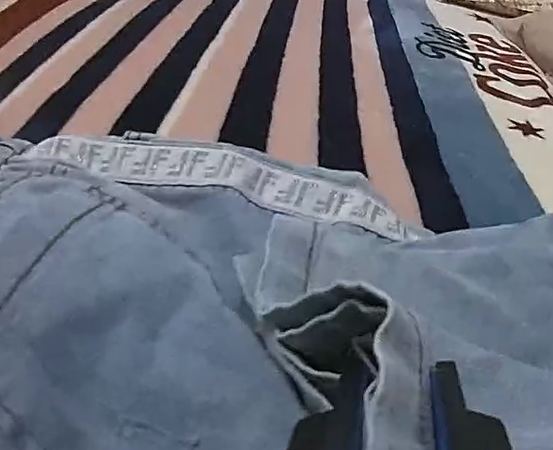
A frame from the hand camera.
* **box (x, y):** box not found
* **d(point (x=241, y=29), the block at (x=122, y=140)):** block not found
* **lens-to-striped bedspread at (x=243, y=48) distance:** 17.6 in
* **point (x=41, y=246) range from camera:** 6.8 in
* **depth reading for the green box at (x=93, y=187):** not in view
